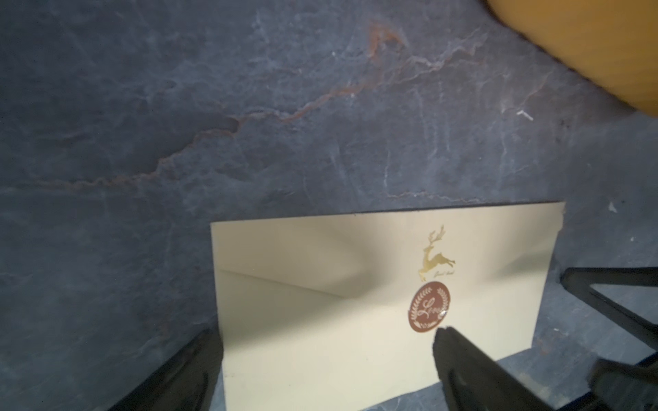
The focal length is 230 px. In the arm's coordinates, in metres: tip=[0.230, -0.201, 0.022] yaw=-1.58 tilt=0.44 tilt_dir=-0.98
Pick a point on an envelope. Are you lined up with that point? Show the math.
Envelope: at (339, 290)
Going straight down, the gripper lands at: (314, 310)
Offset right in the picture ≈ 0.013 m
Offset up in the picture ≈ 0.007 m
Picture right, in the arm's axes = (cos(yaw), sin(yaw)) = (cos(-1.58), sin(-1.58)) = (-0.009, -1.000)
Picture up, in the arm's axes = (-sin(yaw), cos(yaw)) = (1.000, -0.009)
Move = offset right · picture right + offset up · picture up = 0.013 · (-0.009, -1.000) + 0.007 · (1.000, -0.009) = (0.007, -0.013) m
New position = tip + move = (0.230, -0.201) + (0.007, -0.013) = (0.237, -0.214) m
Distance to move = √(0.007² + (-0.013)²) = 0.015 m
Lined up (within 0.02 m)? 0.015 < 0.02, so yes
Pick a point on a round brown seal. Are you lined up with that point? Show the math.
Round brown seal: at (430, 303)
Going straight down, the gripper lands at: (314, 310)
Offset right in the picture ≈ 0.072 m
Offset up in the picture ≈ -0.013 m (measured in the arm's xy plane; from this camera angle, the point appears above the landing spot)
Picture right, in the arm's axes = (cos(yaw), sin(yaw)) = (cos(-1.58), sin(-1.58)) = (-0.009, -1.000)
Picture up, in the arm's axes = (-sin(yaw), cos(yaw)) = (1.000, -0.009)
Move = offset right · picture right + offset up · picture up = 0.072 · (-0.009, -1.000) + (-0.013) · (1.000, -0.009) = (-0.014, -0.072) m
New position = tip + move = (0.230, -0.201) + (-0.014, -0.072) = (0.216, -0.273) m
Distance to move = √((-0.014)² + (-0.072)²) = 0.073 m
Lined up (within 0.02 m)? 0.073 ≥ 0.02, so no
